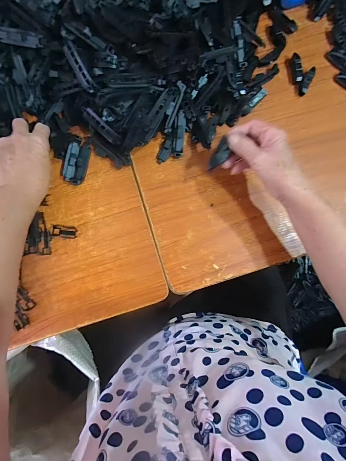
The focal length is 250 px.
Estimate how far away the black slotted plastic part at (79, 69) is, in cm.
35.2
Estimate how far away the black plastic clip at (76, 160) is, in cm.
42.3
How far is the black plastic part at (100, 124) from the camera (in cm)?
39.4
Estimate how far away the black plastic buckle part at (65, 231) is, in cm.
41.7
